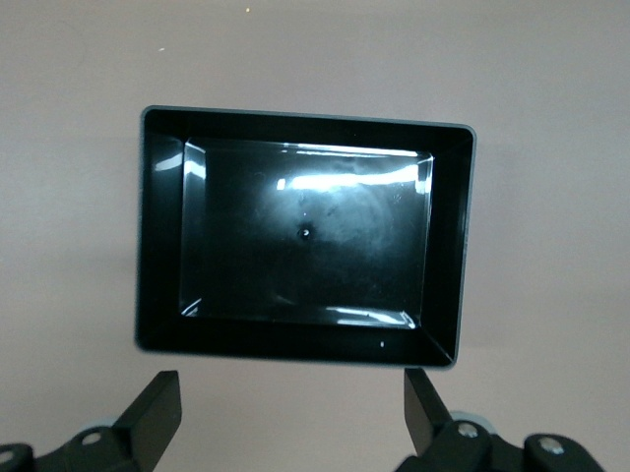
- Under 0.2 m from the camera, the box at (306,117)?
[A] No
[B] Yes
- A
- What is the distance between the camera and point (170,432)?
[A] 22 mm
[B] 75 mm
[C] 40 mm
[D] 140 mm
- D
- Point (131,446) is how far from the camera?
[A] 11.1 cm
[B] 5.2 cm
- A
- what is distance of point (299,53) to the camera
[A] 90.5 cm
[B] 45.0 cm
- B
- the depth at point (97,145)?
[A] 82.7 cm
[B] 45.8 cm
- B
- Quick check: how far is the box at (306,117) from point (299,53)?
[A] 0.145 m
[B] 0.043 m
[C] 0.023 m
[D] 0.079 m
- A
